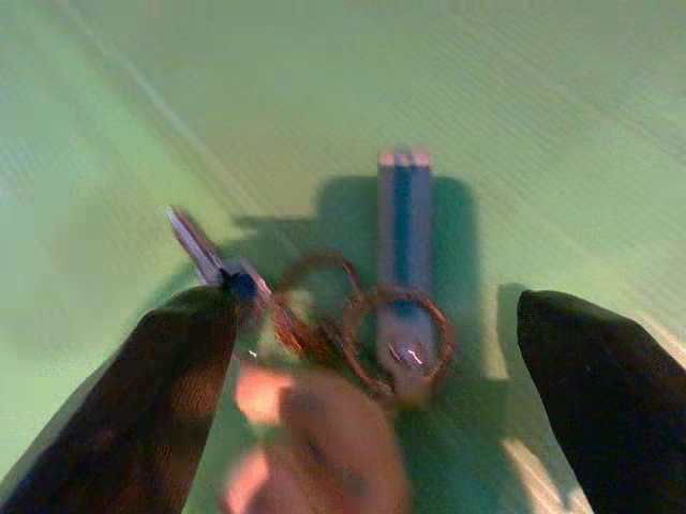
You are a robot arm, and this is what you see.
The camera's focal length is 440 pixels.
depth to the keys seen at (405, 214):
4.9 in.
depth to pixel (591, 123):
5.6 in.
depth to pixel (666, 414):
2.4 in.
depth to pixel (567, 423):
3.1 in.
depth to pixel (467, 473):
4.0 in.
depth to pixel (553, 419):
3.3 in.
